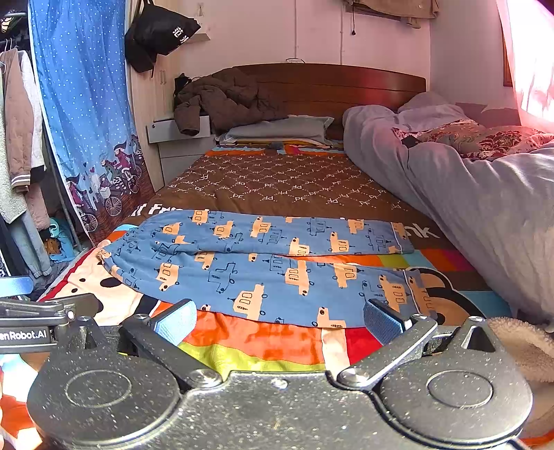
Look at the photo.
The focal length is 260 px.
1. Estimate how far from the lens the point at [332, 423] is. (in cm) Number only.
4.1
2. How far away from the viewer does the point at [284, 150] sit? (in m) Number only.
1.349
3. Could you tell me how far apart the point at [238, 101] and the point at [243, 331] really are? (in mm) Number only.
1481
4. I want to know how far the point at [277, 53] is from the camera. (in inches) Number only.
61.2
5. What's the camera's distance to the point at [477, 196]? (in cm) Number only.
38.3
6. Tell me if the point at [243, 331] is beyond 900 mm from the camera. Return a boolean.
False
